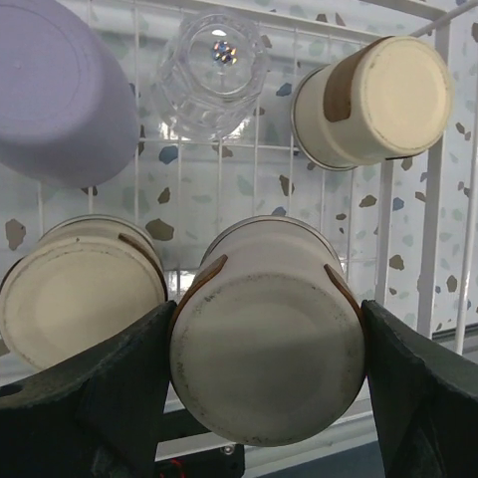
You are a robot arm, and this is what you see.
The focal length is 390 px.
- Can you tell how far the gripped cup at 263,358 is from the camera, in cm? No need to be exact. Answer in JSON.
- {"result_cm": 12}
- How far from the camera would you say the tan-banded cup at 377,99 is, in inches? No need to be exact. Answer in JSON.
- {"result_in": 8}
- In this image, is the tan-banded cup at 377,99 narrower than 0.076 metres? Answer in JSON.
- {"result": true}
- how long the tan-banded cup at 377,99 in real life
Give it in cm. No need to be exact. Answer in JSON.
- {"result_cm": 11}
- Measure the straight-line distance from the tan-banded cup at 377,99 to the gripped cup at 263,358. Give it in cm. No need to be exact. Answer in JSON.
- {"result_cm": 15}
